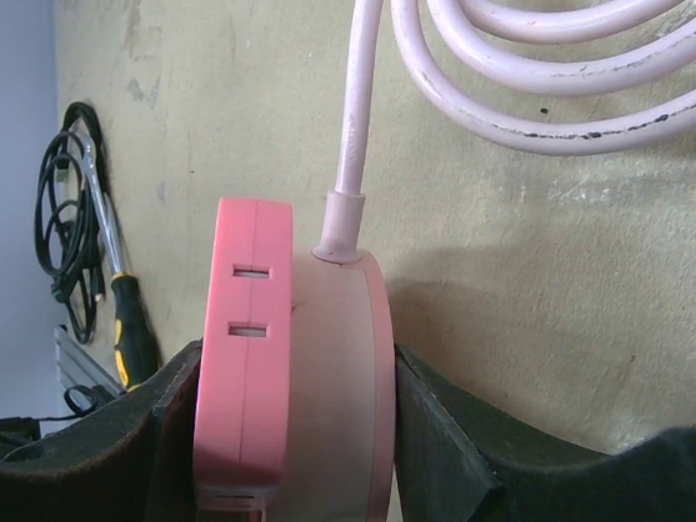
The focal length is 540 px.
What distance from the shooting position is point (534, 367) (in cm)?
16.4

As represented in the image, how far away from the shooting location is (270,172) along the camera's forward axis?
26.7 cm

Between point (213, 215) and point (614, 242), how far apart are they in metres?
0.232

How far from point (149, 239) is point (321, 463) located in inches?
13.17

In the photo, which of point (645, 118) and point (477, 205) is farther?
point (477, 205)

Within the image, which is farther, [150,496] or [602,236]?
[602,236]

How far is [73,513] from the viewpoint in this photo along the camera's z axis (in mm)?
59

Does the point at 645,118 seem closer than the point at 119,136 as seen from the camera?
Yes

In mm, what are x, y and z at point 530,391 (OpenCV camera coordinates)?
(54, 39, 165)

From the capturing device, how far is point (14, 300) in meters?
0.643

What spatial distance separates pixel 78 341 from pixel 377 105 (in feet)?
1.708

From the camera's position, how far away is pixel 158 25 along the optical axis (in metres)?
0.367

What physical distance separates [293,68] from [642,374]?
18.7cm

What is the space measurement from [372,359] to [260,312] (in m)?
0.029

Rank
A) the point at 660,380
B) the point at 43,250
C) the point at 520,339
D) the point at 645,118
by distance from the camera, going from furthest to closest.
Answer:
1. the point at 43,250
2. the point at 520,339
3. the point at 660,380
4. the point at 645,118

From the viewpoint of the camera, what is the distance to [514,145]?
0.433ft

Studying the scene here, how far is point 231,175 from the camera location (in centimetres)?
29.8

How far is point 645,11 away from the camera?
0.120 m

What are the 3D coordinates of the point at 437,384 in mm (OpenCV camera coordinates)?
(18, 25, 114)

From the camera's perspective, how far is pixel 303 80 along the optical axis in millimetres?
242

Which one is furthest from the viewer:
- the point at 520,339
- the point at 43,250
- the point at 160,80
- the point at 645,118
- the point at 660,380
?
the point at 43,250

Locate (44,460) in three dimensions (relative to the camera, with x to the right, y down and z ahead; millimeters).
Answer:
(-40, 26, 68)

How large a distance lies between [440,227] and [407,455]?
0.282 feet
